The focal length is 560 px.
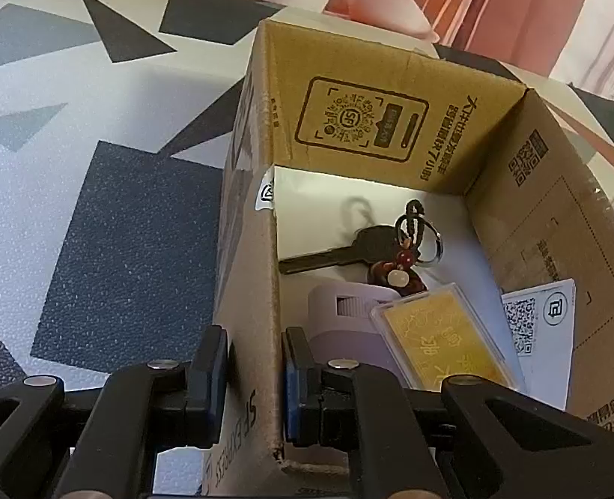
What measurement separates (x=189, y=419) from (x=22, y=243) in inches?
7.47

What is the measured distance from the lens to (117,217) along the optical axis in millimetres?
272

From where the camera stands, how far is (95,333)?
0.225 m

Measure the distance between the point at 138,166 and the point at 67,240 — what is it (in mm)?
67

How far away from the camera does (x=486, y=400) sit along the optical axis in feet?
0.291

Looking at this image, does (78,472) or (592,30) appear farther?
(592,30)

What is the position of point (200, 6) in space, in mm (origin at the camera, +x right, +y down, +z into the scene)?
(-94, -218, 464)

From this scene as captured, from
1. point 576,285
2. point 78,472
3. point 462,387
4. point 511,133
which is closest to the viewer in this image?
point 78,472

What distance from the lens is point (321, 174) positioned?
33.0 centimetres

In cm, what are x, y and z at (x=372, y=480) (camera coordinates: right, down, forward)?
(0.9, 3.0, 6.8)

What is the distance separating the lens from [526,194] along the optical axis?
0.957 ft

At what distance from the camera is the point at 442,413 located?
0.091 m

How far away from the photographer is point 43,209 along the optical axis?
26.0 cm

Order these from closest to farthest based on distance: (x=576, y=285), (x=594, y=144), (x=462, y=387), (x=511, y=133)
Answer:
(x=462, y=387), (x=576, y=285), (x=511, y=133), (x=594, y=144)

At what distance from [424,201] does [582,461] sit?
0.281 m

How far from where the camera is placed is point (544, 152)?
28.3cm

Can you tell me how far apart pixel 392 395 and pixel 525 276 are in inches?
8.44

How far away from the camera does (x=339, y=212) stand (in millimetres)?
311

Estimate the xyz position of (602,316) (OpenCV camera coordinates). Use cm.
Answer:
(13.3, 3.2, 22.5)

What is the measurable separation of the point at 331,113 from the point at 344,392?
0.223 m

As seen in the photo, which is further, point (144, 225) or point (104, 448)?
point (144, 225)

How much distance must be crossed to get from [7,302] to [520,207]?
0.868 ft

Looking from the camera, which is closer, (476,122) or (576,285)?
(576,285)
